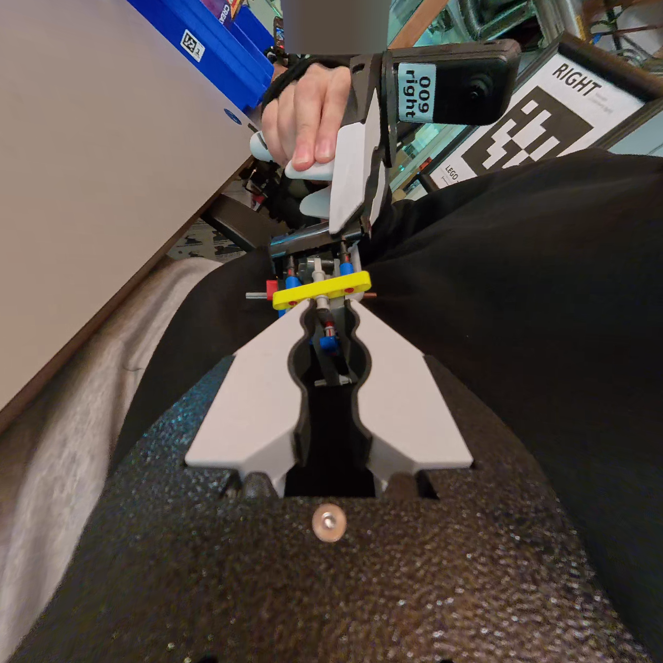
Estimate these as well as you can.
How far back from the lens is pixel (102, 260)?
Options: 7.3 in | 12.5 in | 4.2 in | 2.5 in
Answer: 7.3 in
Pick the nearer of pixel (609, 450) and pixel (169, 368).
Options: pixel (169, 368) | pixel (609, 450)
Answer: pixel (609, 450)
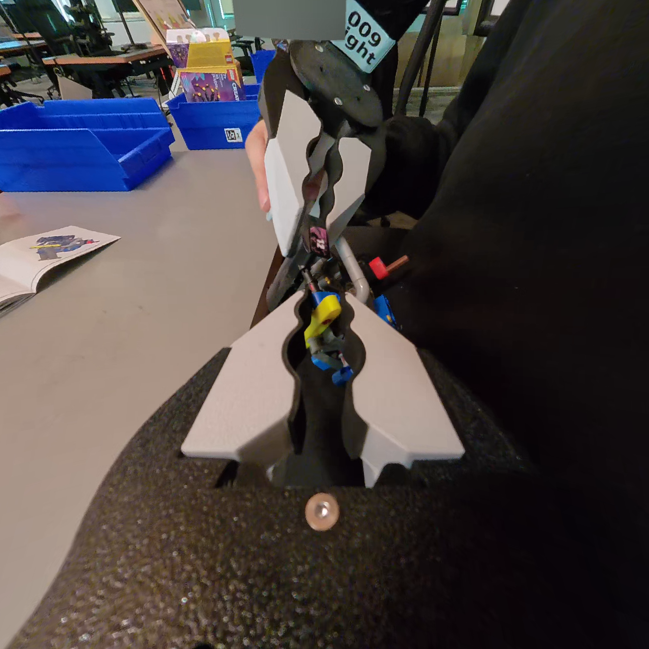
How far back from the lens is pixel (176, 87)?
Options: 23.2 in | 74.6 in | 133.9 in | 41.6 in
Answer: 41.6 in
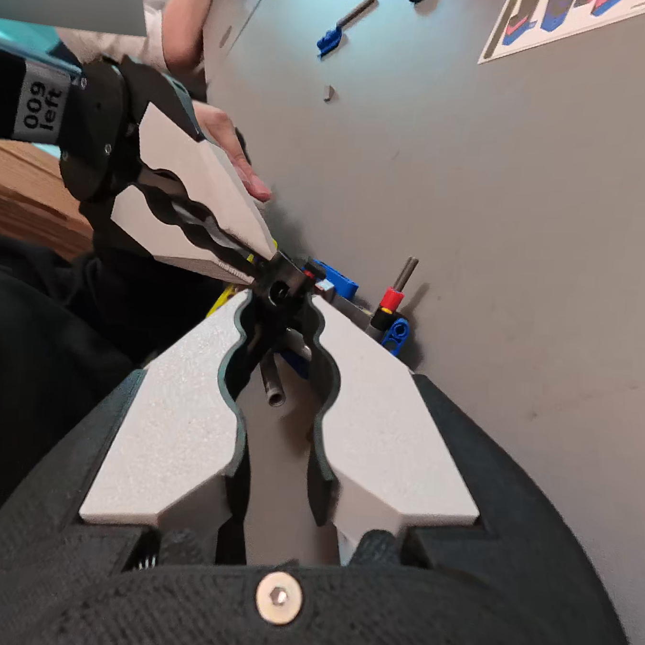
How far back from the lens is pixel (462, 158)?
Options: 7.8 in | 11.6 in
Answer: 7.8 in
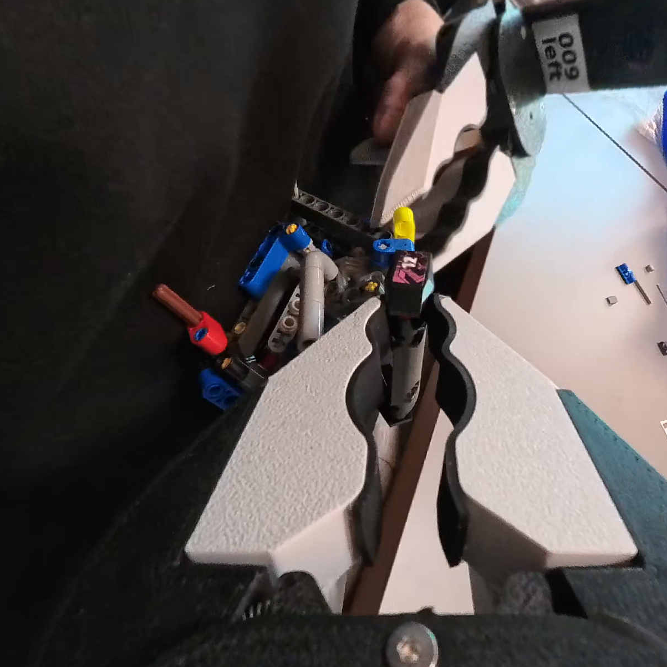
How far back from the lens is pixel (448, 324)?
Options: 2.0 in | 0.4 in | 0.9 in | 4.4 in
Answer: 4.4 in
